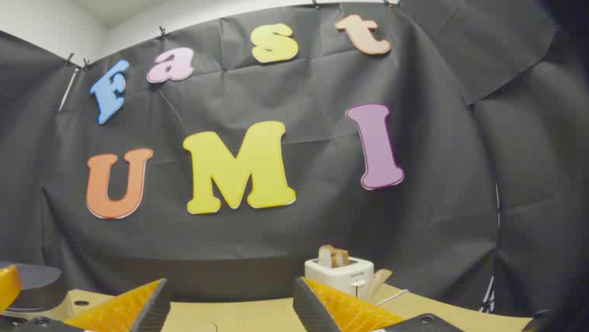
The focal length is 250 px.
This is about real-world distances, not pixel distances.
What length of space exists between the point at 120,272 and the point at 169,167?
48.9cm

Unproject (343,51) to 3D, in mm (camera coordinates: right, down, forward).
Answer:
(231, -529, 945)

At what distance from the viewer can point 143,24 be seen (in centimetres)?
170.4

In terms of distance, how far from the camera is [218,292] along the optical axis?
0.691 metres

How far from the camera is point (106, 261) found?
0.685 m

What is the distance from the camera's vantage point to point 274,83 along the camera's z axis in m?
0.910

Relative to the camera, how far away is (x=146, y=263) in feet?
2.268

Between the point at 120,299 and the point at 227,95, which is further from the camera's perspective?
the point at 227,95

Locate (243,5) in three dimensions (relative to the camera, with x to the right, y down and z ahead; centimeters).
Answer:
(-29.0, -147.3, 164.5)

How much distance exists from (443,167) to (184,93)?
40.10 inches

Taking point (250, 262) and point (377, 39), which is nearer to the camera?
point (250, 262)

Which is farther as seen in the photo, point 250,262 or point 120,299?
point 250,262

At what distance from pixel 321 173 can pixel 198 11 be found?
6.291 feet

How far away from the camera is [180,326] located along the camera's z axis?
474 mm

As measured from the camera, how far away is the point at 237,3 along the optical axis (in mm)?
1667

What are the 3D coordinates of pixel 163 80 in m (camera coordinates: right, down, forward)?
(-0.537, -0.442, 0.946)

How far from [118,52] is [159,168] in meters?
0.917

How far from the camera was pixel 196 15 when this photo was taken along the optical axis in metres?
1.652

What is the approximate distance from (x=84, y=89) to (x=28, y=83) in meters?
0.346

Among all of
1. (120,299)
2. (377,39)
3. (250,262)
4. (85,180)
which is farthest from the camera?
(377,39)

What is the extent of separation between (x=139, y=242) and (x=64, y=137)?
0.763m

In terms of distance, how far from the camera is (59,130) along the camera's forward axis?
84.9cm

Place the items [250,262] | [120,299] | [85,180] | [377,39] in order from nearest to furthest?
1. [120,299]
2. [250,262]
3. [85,180]
4. [377,39]
